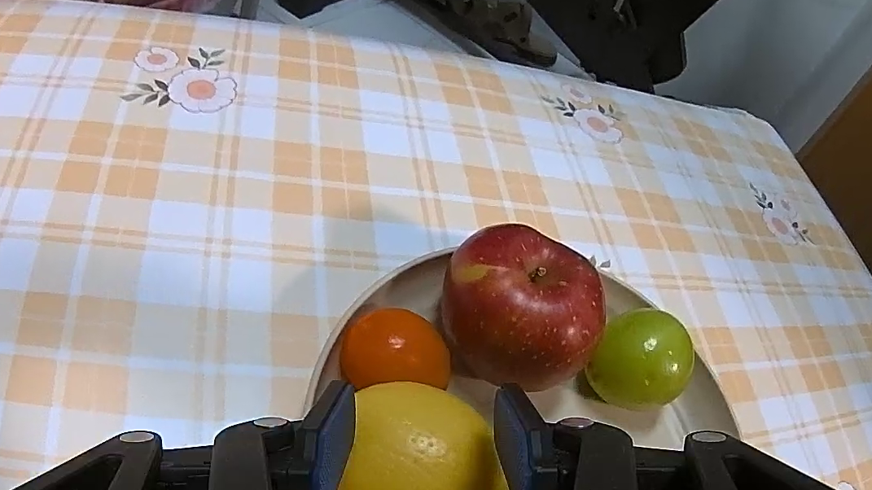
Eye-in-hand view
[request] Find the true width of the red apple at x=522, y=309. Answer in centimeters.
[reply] 6.2
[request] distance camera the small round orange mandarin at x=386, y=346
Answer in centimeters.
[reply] 21.0
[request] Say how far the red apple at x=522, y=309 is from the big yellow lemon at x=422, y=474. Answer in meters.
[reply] 0.078
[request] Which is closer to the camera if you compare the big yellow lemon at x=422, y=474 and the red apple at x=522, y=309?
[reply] big yellow lemon
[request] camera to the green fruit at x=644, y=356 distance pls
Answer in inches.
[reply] 9.3
